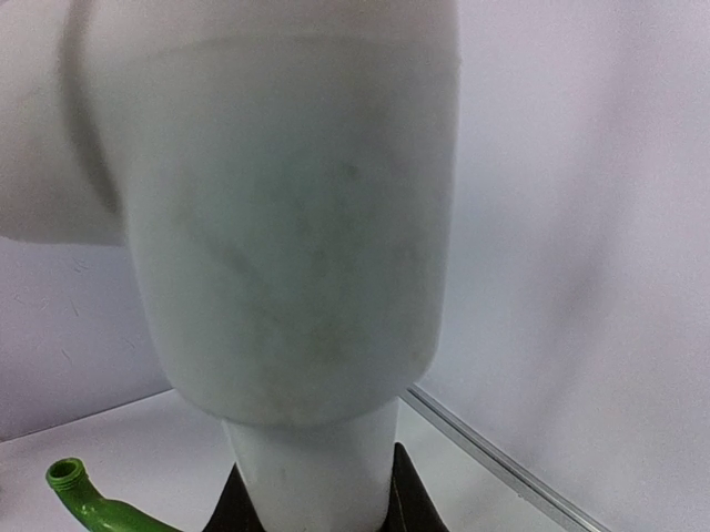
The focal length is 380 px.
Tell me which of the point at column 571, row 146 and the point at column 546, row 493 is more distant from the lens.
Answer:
The point at column 546, row 493
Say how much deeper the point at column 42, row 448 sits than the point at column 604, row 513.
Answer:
0.100 m
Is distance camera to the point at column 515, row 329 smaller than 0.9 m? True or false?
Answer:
True
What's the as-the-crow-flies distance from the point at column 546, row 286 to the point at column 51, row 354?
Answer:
0.717 m
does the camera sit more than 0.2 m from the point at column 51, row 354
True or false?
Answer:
True
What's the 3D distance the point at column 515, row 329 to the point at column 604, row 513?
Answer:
0.280 m
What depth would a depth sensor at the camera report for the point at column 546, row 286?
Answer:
0.384 m
